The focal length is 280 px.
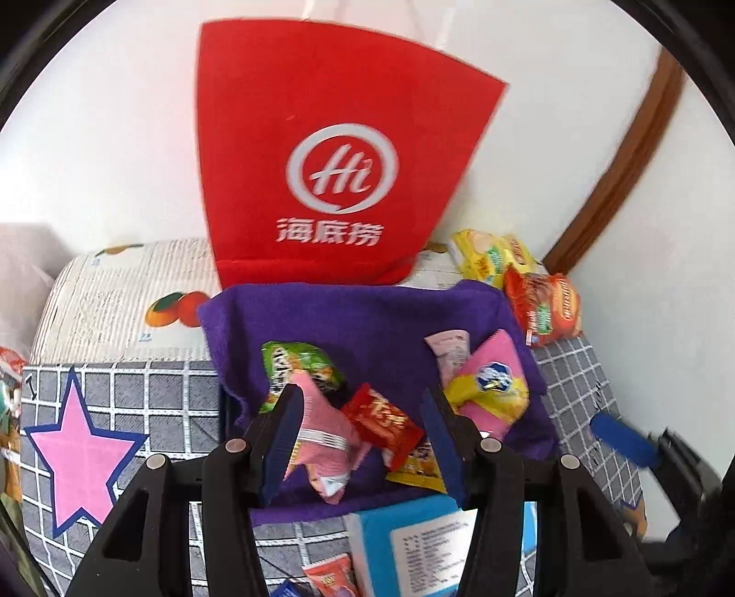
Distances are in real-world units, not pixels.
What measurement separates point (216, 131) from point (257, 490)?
0.670 ft

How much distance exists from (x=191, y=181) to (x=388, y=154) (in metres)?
0.24

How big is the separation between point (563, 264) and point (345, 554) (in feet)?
2.36

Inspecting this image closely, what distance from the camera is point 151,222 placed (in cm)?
28.3

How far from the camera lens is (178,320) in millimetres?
256

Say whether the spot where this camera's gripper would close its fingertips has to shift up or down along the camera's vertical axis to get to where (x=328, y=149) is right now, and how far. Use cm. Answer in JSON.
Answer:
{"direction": "up", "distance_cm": 15.8}

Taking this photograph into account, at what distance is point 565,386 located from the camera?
0.34 meters

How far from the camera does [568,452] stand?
0.27 meters

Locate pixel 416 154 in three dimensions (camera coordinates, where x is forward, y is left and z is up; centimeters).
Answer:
(19.3, -4.3, 13.1)

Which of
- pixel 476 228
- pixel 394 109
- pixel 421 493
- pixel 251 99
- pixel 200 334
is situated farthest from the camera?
pixel 476 228

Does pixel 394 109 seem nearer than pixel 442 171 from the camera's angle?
Yes

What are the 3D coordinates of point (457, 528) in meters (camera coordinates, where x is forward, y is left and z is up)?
(0.156, -0.069, -0.153)

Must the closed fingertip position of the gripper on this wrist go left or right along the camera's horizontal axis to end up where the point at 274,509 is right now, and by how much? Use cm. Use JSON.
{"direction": "left", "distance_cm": 6.2}

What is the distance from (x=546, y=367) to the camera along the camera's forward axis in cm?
34.5

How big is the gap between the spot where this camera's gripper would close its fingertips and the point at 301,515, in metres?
0.12

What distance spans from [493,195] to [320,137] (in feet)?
1.15

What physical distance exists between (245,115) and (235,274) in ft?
0.54

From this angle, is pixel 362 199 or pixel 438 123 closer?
pixel 438 123

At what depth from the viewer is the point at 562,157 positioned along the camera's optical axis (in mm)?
342

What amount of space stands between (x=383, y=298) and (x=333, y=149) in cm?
16.4

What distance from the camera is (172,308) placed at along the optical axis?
0.26 metres

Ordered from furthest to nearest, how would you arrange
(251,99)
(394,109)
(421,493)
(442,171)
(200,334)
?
(200,334) → (442,171) → (421,493) → (394,109) → (251,99)

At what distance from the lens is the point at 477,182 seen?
0.37 meters

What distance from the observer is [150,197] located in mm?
255

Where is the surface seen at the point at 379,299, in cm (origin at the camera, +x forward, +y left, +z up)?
(29.8, -1.8, 2.1)

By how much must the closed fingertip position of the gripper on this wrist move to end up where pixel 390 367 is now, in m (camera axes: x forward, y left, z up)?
(0.154, -0.029, -0.015)

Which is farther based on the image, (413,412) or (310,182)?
(413,412)
